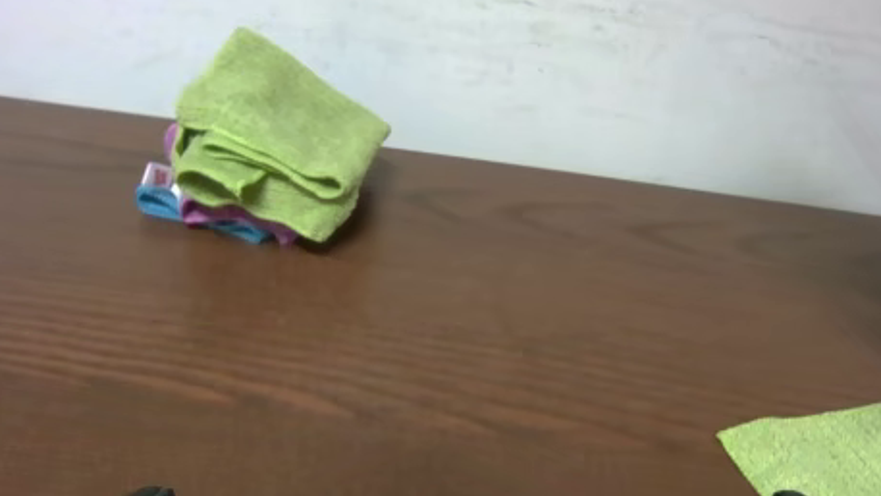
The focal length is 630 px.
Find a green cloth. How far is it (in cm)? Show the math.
Location: (278, 143)
Endpoints: (185, 89), (355, 203)
Size in pixels = sqrt((355 - 185)^2 + (203 - 89)^2) = 205 px
Real size ≈ 13.3 cm
Depth = focal length * real size / size in pixels = 630 * 13.3 / 205 = 40.9 cm
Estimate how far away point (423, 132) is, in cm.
61.7
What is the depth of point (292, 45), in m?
0.574
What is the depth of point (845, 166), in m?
0.627
